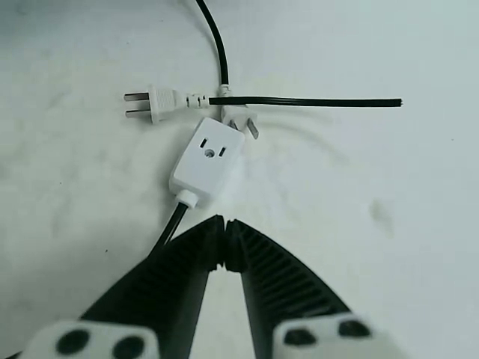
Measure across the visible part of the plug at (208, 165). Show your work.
Actual size ≈ 2.7 cm
Endpoints: (184, 152), (226, 176)
Size in pixels = √((226 − 184)² + (176 − 152)²) = 48 px
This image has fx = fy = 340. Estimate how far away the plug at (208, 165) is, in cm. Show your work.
Depth = focal length × actual size / size in pixels = 340 × 2.7 / 48 = 19.1 cm
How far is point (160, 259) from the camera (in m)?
0.108
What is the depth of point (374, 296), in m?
0.195
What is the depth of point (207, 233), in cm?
12.5
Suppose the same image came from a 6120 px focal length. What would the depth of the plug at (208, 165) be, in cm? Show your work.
Depth = focal length × actual size / size in pixels = 6120 × 2.7 / 48 = 344.2 cm
